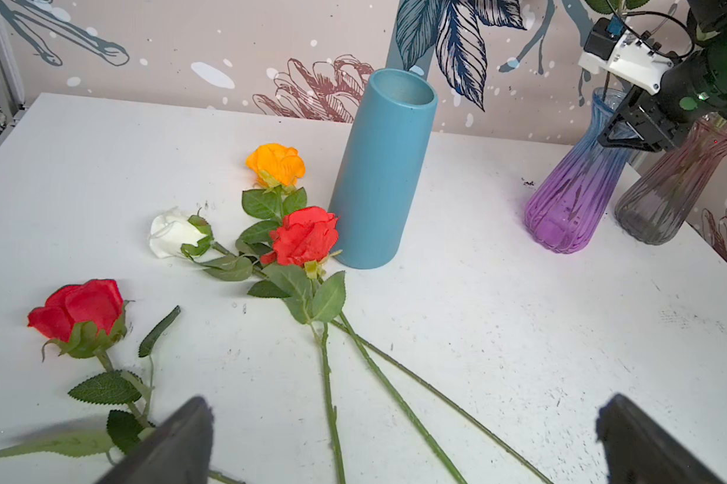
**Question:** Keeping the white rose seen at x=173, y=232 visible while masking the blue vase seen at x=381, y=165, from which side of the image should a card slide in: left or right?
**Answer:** right

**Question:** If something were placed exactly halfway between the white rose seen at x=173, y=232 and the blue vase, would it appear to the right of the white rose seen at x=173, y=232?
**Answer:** yes

